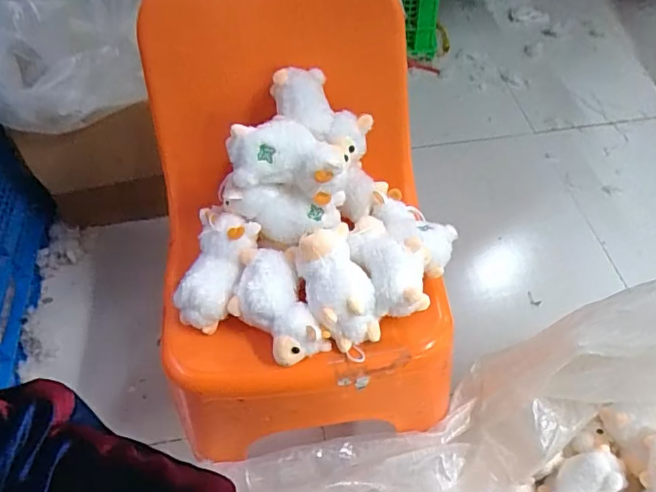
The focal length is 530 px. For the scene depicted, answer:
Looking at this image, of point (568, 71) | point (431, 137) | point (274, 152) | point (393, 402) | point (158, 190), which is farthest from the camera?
point (568, 71)

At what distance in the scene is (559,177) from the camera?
116.3 cm

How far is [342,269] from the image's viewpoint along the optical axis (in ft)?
1.71

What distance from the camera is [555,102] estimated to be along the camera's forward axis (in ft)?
4.33

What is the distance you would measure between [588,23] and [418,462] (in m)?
1.42

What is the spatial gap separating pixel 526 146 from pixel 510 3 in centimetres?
70.1

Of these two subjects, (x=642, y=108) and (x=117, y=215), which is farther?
(x=642, y=108)

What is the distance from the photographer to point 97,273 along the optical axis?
998 millimetres

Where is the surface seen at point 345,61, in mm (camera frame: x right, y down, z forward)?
(24, -247, 712)

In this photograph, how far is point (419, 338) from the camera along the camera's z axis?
0.56 meters

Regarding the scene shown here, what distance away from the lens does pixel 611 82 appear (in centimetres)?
131.9

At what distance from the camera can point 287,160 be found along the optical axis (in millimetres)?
531

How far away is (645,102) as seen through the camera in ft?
4.16

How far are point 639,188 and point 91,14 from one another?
3.673 feet

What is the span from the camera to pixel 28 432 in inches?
11.45

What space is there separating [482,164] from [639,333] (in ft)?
2.27

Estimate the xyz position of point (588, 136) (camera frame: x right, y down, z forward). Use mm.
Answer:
(613, -258, 1239)

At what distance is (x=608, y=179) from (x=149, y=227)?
96.9 cm

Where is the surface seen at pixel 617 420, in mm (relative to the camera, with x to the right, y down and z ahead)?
(370, 223, 659)

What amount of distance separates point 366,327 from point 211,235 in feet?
0.60

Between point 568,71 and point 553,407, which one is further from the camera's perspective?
point 568,71

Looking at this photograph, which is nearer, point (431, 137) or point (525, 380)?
point (525, 380)

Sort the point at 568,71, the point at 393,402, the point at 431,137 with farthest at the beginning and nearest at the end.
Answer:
the point at 568,71 → the point at 431,137 → the point at 393,402
